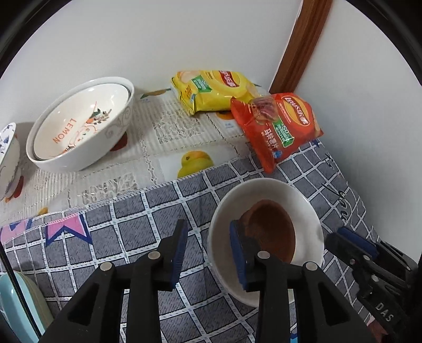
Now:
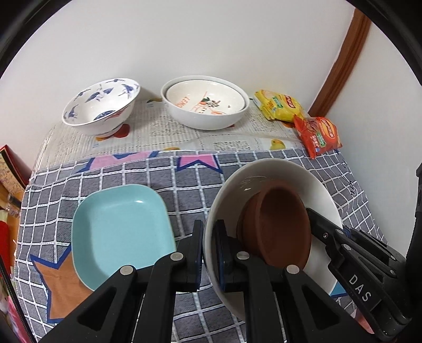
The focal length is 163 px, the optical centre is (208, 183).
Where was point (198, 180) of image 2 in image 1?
[67, 256]
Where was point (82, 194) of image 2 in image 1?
out of view
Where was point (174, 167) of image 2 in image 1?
[44, 240]
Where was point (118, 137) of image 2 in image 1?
[15, 197]
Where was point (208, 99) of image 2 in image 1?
[99, 111]
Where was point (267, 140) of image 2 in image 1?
[175, 158]
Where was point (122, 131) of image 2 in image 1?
[19, 187]
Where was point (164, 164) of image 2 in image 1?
[36, 237]
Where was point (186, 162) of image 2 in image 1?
[53, 232]
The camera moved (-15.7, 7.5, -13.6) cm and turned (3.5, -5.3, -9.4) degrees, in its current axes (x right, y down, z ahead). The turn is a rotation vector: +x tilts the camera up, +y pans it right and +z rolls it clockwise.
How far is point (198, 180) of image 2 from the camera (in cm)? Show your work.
Match in image 1: (67, 256)
Lens distortion: too large to triangulate
Depth by eye ~ 27.3 cm
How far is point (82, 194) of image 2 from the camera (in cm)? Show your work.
Match in image 1: out of view, so can't triangulate
Depth by eye ~ 21.0 cm
